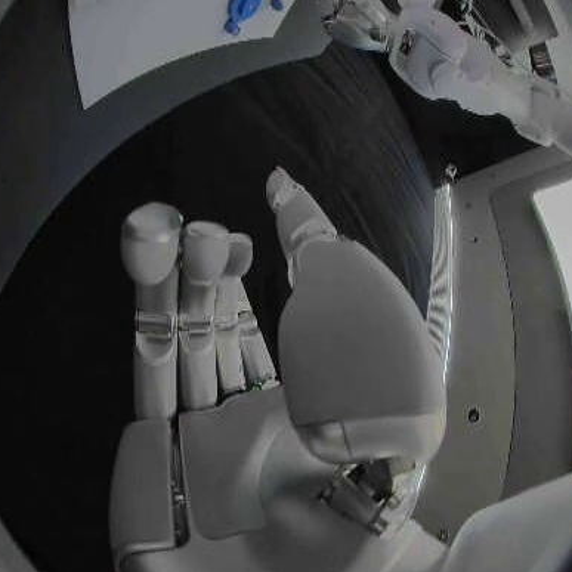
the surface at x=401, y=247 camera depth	118.0 cm.
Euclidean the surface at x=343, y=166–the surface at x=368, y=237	32.6 cm.
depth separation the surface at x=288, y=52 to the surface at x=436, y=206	165.3 cm.
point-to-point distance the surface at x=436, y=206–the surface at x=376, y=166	161.3 cm.
